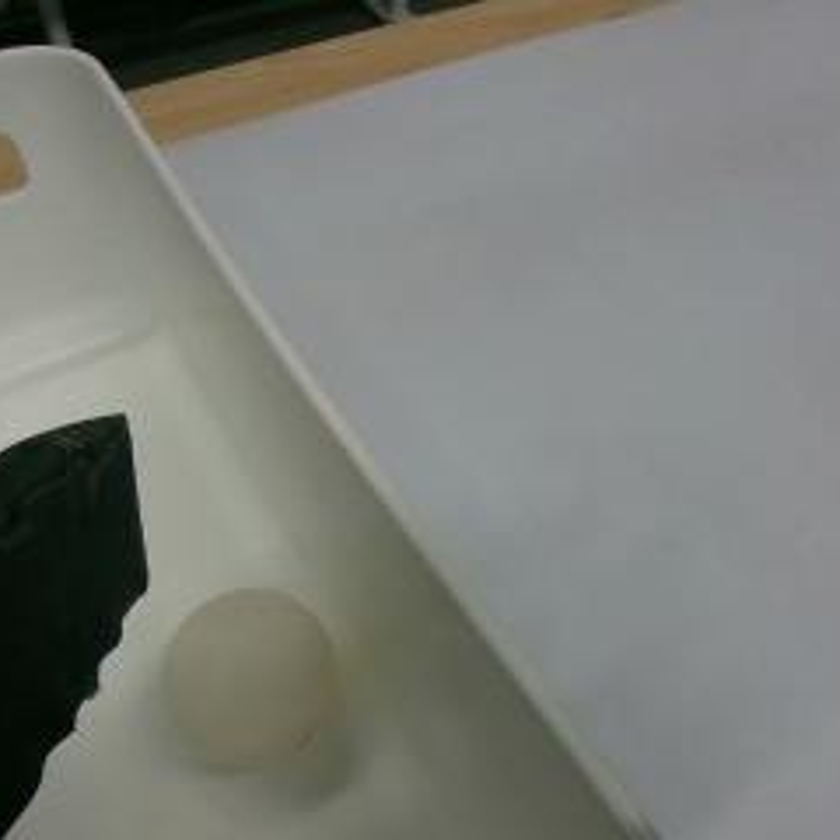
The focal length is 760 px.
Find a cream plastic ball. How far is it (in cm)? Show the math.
Position in the image: (250, 659)
Edges: (250, 589), (250, 768)
Size in the image = 768 - 589 = 179 px
True size ~ 4.2 cm
Depth = focal length * true size / size in the image = 760 * 4.2 / 179 = 17.8 cm
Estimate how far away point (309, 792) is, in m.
0.184
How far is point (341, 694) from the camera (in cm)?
19.8
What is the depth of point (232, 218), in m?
0.327
